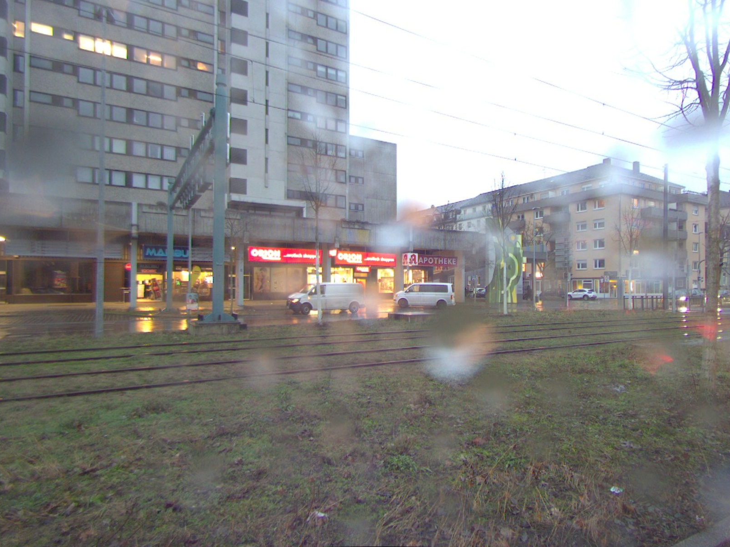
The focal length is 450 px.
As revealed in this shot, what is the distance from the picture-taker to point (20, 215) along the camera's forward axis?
27.0m

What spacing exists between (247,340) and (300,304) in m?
17.6

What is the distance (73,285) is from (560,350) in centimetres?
3980

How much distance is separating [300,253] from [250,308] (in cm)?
873

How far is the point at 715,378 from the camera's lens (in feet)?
21.2

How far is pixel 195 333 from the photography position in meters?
12.0

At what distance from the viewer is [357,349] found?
29.6 ft

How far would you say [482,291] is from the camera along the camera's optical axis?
45.1 meters

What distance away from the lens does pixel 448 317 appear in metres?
17.6

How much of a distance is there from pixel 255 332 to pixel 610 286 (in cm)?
6348

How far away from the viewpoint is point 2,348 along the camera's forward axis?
9475 millimetres

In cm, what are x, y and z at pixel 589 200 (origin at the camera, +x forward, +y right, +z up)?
(6444, 3280, 1027)

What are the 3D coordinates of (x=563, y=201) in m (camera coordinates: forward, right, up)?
(69.89, 31.36, 10.98)

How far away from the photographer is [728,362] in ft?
25.1

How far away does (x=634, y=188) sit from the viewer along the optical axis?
61.4 meters

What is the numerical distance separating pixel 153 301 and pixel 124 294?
4.09 metres

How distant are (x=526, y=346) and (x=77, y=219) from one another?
28.6 meters

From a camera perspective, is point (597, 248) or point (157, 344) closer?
point (157, 344)

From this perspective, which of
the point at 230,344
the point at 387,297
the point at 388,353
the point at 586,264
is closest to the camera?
the point at 388,353

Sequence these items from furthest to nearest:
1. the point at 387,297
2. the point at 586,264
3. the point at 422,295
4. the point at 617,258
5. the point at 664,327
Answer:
1. the point at 586,264
2. the point at 617,258
3. the point at 387,297
4. the point at 422,295
5. the point at 664,327

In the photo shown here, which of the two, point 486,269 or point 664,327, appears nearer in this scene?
point 664,327

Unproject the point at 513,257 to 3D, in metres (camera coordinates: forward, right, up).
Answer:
(46.49, 15.54, 1.63)

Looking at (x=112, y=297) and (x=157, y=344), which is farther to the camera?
(x=112, y=297)
